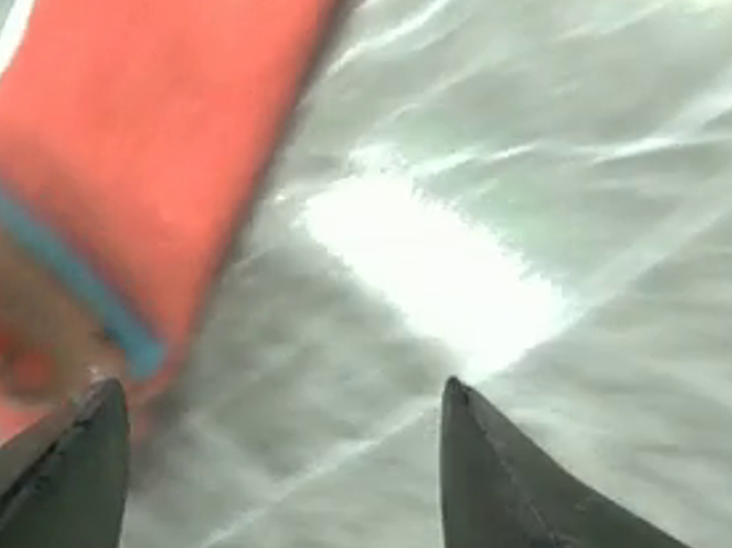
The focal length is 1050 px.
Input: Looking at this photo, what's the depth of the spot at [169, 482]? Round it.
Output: ~0.40 meters
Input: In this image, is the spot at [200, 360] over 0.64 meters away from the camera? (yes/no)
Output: no
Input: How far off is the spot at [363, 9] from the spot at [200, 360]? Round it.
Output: ~0.14 meters
